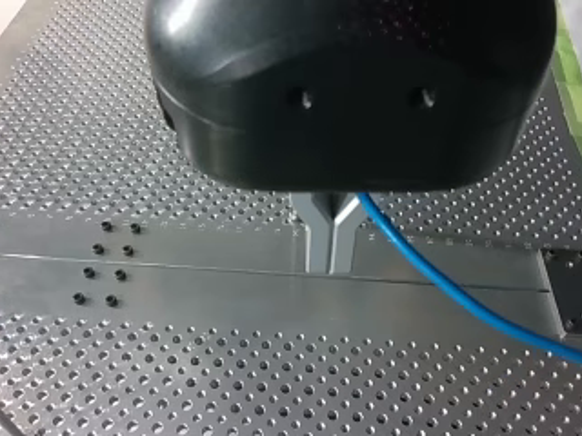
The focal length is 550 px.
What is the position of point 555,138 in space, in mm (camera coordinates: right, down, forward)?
(325, -97, 688)

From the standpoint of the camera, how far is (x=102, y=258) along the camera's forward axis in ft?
1.803

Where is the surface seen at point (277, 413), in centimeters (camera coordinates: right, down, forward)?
(-1.1, 16.0, 44.8)

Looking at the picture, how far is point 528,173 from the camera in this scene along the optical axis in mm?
646

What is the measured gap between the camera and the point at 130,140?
669 millimetres

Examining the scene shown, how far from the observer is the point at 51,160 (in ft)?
2.111

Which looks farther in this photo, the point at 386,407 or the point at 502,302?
the point at 502,302

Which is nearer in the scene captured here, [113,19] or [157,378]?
[157,378]

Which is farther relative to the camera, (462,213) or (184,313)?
(462,213)

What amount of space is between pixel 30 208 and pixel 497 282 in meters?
0.490

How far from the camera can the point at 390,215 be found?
23.57 inches

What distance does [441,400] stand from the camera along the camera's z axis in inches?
18.03

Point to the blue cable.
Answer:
(479, 307)

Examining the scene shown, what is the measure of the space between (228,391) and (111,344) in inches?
4.50

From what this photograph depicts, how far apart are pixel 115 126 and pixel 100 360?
32.3 cm

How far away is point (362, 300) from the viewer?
0.523 meters

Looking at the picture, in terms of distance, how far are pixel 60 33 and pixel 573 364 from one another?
2.583 ft

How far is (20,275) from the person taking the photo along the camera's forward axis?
1.752 ft
